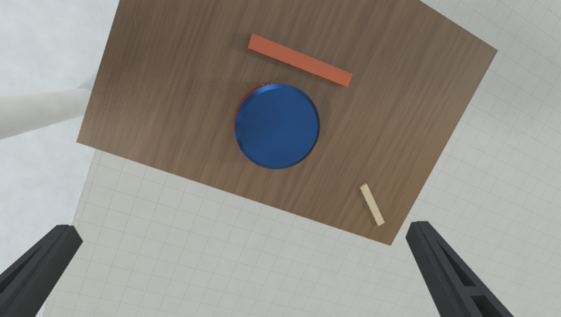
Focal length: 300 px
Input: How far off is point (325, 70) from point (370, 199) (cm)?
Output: 16.5 centimetres
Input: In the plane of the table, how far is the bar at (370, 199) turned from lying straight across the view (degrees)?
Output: 62°
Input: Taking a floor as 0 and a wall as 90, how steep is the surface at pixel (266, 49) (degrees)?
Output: 0°
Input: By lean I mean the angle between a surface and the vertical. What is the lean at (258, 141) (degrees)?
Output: 90°
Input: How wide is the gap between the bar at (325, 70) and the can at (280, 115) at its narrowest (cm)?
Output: 2.0 centimetres
